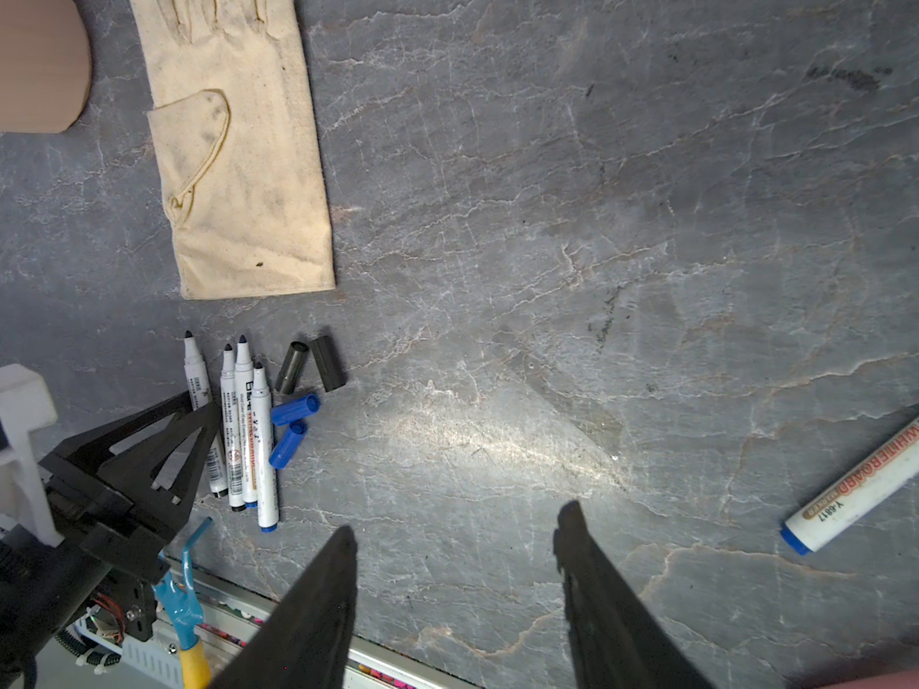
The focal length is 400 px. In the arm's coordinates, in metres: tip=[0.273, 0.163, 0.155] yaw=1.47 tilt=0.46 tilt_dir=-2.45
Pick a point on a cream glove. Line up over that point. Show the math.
Cream glove: at (234, 116)
Spot straight below the gripper: (538, 378)
Error right in the picture ≈ -0.203 m
Error up in the picture ≈ 0.151 m
Picture right, in the arm's axes = (cos(yaw), sin(yaw)) = (cos(1.47), sin(1.47)) = (0.101, 0.995)
Picture up, in the arm's axes = (-sin(yaw), cos(yaw)) = (-0.995, 0.101)
Move = error right × picture right + error up × picture up = -0.203 × (0.101, 0.995) + 0.151 × (-0.995, 0.101) = (-0.171, -0.187) m
Goal = tip + move = (0.273, 0.163) + (-0.171, -0.187) = (0.102, -0.024) m
Distance to move = √((-0.171)² + (-0.187)²) = 0.253 m
Lined up before the move (within 0.02 m)? 0.253 ≥ 0.02, so no
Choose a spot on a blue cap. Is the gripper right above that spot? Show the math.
Blue cap: at (797, 545)
Spot straight below the gripper: (538, 378)
Error right in the picture ≈ 0.124 m
Error up in the picture ≈ -0.063 m
Picture right, in the arm's axes = (cos(yaw), sin(yaw)) = (cos(1.47), sin(1.47)) = (0.101, 0.995)
Picture up, in the arm's axes = (-sin(yaw), cos(yaw)) = (-0.995, 0.101)
Move = error right × picture right + error up × picture up = 0.124 × (0.101, 0.995) + (-0.063) × (-0.995, 0.101) = (0.075, 0.117) m
Goal = tip + move = (0.273, 0.163) + (0.075, 0.117) = (0.348, 0.280) m
Distance to move = √(0.075² + 0.117²) = 0.139 m
Lined up (within 0.02 m)? 0.139 ≥ 0.02, so no
